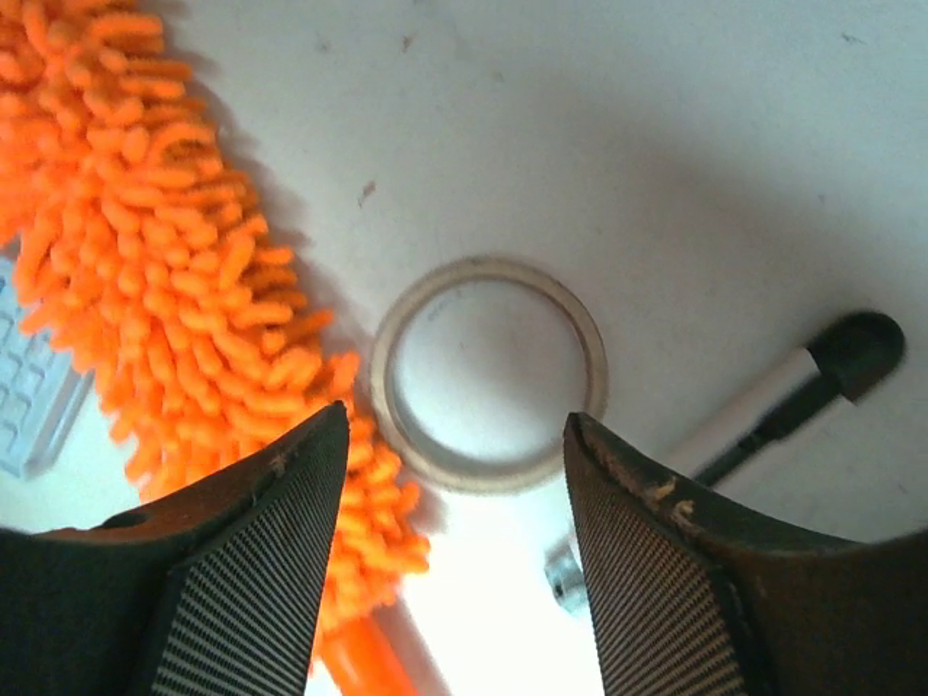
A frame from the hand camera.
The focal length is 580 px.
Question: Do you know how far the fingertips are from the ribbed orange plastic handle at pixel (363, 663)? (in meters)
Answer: 0.119

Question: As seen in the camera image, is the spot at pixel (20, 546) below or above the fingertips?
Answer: below

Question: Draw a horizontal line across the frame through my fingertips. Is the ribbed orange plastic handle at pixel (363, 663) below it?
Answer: yes

